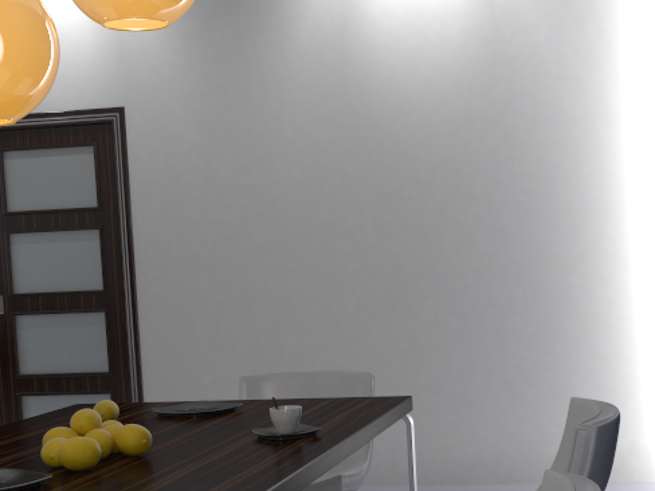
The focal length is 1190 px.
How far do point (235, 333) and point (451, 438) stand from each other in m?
1.28

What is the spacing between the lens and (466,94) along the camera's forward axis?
19.9 feet

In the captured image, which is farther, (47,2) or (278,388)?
(47,2)

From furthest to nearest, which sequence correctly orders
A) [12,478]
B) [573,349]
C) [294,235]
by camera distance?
[294,235] > [573,349] > [12,478]

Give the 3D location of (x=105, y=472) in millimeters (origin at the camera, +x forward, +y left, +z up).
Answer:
(2631, 484, -498)

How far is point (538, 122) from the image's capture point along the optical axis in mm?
5957

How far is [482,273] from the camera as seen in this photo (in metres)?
6.04

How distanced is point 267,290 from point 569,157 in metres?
1.72

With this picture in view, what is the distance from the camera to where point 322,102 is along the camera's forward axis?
6.26 meters

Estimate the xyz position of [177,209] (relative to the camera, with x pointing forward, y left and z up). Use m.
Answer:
(6.48, 0.79, 0.18)

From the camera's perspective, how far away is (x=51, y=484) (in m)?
2.53

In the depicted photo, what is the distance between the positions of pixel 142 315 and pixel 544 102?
7.94 feet

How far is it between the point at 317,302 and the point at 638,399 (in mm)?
1734

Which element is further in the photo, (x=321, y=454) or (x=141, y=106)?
(x=141, y=106)

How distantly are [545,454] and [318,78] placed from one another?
226 centimetres

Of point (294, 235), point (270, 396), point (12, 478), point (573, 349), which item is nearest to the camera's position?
point (12, 478)

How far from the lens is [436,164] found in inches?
240

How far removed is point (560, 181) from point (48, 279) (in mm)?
2850

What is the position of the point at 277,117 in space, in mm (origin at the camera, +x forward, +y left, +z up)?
(6323, 256, 663)

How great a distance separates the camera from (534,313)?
5.97 metres

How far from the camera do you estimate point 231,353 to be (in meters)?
6.41

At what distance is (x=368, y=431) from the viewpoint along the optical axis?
3.11 m

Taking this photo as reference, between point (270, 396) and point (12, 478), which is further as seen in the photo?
point (270, 396)
